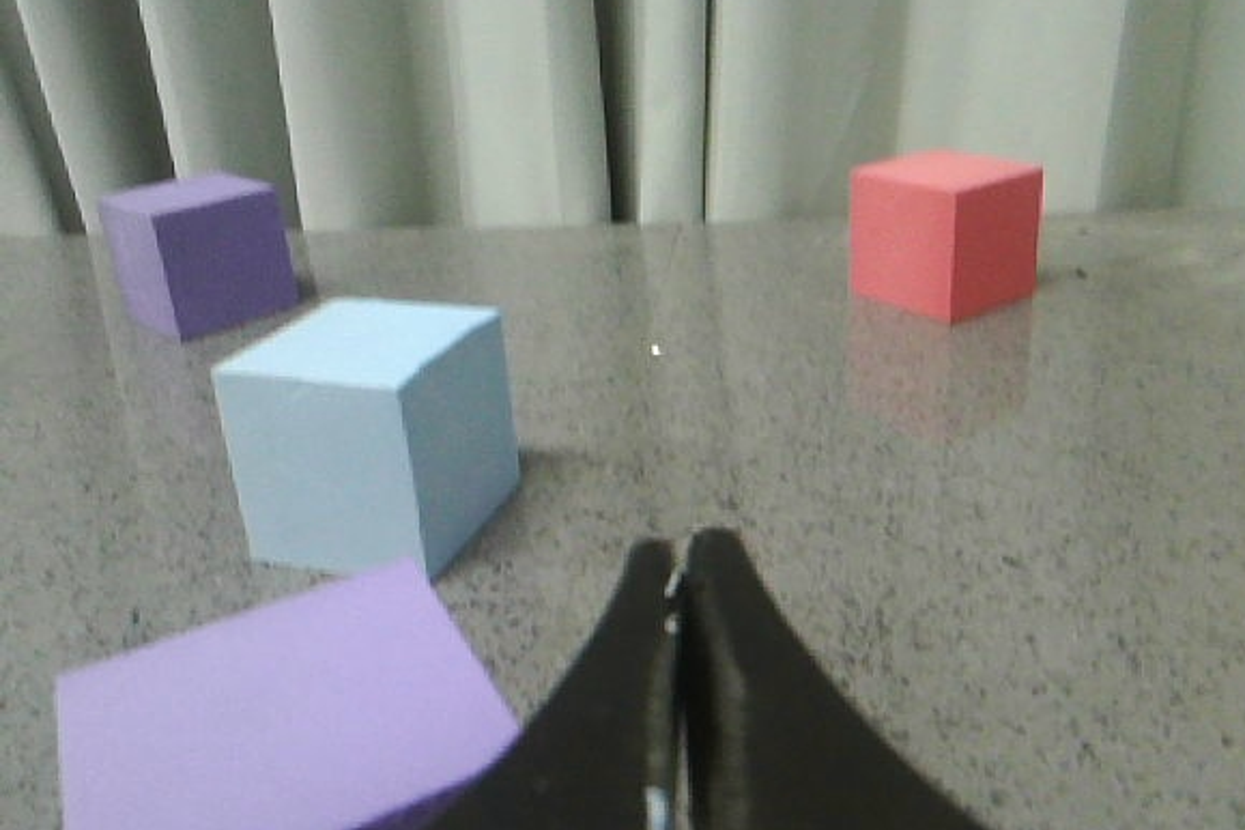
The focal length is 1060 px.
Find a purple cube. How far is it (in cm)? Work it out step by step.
Position in the image: (198, 244)
Opposite edges: (117, 274), (284, 232)
Size in the image = √((284 − 117)² + (274 − 232)²) = 172 px
True size ≈ 7.9 cm
Distance from the camera = focal length × true size ÷ size in the image = 1060 × 7.9 ÷ 172 = 48.7 cm
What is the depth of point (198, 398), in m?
0.428
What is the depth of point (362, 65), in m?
0.647
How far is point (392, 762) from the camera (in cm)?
15.5
